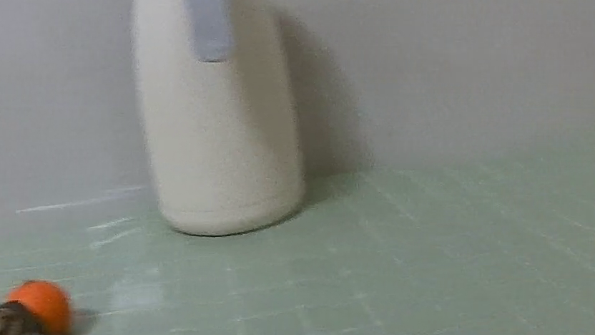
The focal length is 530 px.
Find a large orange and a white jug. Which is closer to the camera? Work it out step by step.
Large orange: pixel (45, 298), depth ≈ 29.2 cm
White jug: pixel (220, 123), depth ≈ 38.9 cm
Depths: 29.2 < 38.9
Closer to the camera: large orange
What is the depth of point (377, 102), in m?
0.52
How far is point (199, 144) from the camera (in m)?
0.40
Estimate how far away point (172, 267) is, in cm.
38.4
